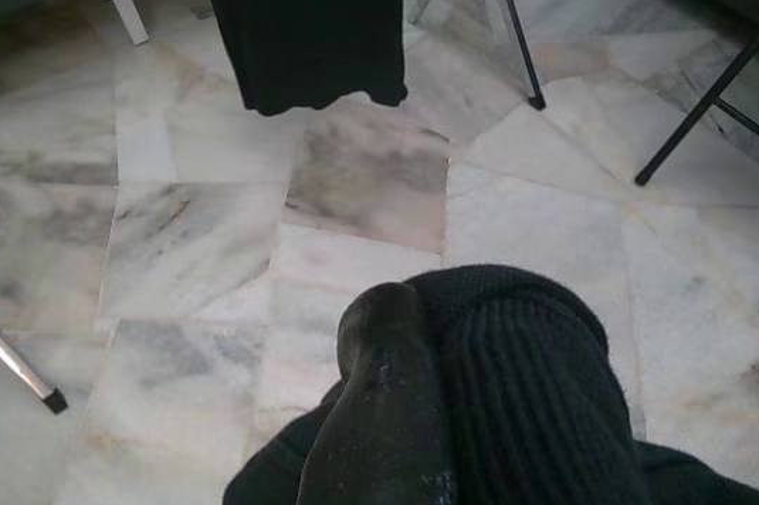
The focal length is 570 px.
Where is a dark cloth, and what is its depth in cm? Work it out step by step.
Pixel: (319, 40)
Endpoints: (222, 33), (402, 25)
Size in the image = √((402 - 222)² + (33 - 25)²) = 180 px
Physical size ≈ 27.5 cm
Depth = focal length × physical size / size in the image = 570 × 27.5 / 180 = 87.1 cm
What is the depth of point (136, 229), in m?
1.016
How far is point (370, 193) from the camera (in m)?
1.048
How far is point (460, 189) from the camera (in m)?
1.048
